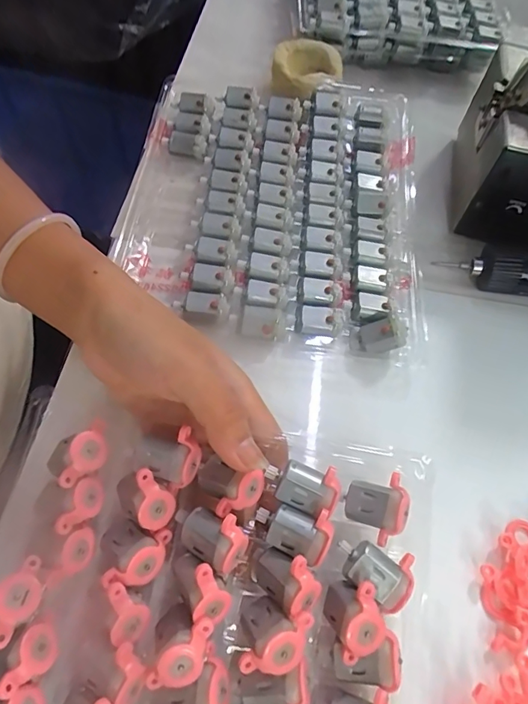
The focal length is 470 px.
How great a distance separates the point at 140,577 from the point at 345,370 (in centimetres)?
16.2

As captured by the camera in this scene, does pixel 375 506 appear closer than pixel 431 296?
Yes

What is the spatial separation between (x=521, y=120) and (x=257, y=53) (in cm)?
27.3

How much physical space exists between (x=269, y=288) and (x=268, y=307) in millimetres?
15

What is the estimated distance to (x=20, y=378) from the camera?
16.28 inches

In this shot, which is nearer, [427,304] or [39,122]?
[427,304]

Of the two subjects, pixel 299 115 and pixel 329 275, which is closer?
pixel 329 275

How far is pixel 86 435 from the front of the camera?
21.5cm

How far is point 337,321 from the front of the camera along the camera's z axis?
29.3cm

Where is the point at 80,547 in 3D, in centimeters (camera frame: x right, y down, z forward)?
(-8.2, 8.7, 20.9)

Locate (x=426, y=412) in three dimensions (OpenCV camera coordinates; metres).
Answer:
(0.099, 0.037, 0.285)

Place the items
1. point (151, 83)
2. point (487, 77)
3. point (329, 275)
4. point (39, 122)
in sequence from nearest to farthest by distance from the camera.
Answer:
1. point (329, 275)
2. point (487, 77)
3. point (151, 83)
4. point (39, 122)

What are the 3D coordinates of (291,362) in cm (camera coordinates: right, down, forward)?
(1.7, 0.7, 29.1)

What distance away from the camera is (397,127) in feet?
1.217

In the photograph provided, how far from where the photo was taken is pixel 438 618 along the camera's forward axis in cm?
23.0

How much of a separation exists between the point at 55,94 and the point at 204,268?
895 mm

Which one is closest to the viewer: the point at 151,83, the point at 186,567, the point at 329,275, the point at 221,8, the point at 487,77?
the point at 186,567

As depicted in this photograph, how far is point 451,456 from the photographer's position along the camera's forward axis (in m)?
0.272

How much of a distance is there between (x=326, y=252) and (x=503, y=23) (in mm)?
329

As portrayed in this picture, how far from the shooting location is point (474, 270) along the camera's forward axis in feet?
1.070

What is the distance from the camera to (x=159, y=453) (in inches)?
8.53

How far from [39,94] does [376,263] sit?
37.87 inches

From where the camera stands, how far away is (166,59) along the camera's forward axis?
0.820 m
